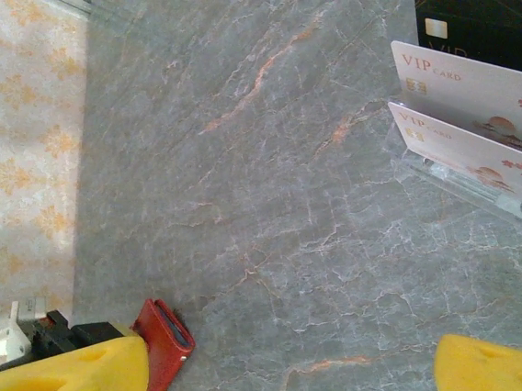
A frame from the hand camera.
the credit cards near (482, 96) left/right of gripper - right
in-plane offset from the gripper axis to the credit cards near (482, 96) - 0.086 m to the right, 0.051 m up
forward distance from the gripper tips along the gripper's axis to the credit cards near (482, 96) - 0.098 m
